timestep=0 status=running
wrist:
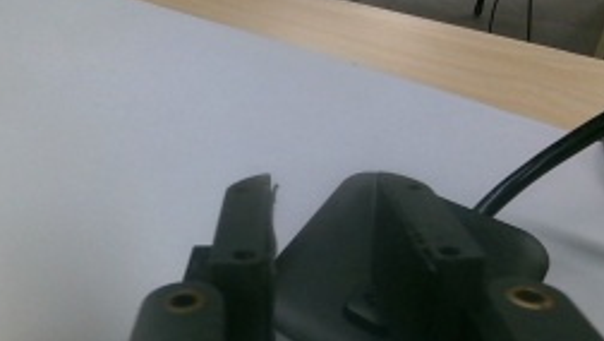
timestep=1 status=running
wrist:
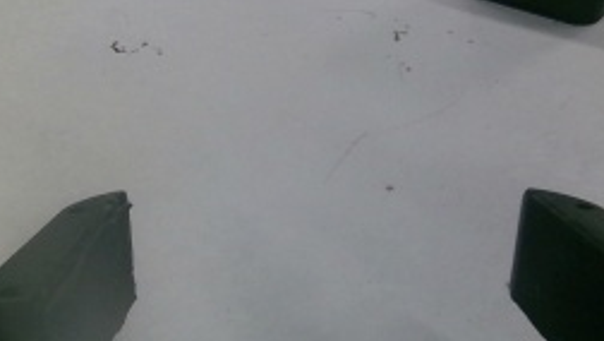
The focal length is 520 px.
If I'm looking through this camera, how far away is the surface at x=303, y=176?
about 6.9 in
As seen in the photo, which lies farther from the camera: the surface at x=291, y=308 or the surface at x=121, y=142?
the surface at x=121, y=142
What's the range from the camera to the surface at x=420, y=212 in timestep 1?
about 6.3 in
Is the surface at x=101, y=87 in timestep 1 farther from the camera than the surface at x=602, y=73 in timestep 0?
nope
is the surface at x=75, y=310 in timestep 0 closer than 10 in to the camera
yep
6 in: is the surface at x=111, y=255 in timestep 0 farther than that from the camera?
yep
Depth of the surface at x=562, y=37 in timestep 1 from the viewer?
about 8.3 in
